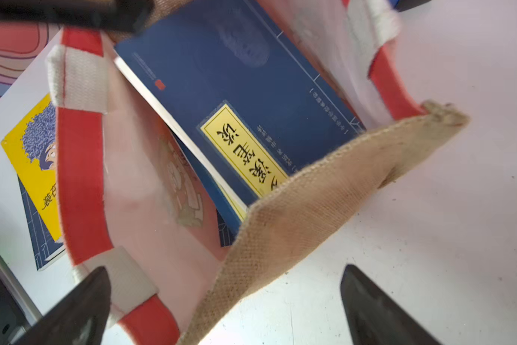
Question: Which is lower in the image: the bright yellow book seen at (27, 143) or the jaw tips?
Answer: the jaw tips

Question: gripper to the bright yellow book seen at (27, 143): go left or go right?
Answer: left

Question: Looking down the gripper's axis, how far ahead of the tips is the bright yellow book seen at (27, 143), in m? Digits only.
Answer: 0.293

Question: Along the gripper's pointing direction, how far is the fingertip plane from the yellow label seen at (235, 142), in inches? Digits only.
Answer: 4.4

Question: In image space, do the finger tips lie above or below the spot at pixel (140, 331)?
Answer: above

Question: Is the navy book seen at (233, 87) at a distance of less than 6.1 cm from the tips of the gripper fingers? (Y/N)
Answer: N

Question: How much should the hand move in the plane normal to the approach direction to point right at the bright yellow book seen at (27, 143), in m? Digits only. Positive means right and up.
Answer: -0.323, -0.103

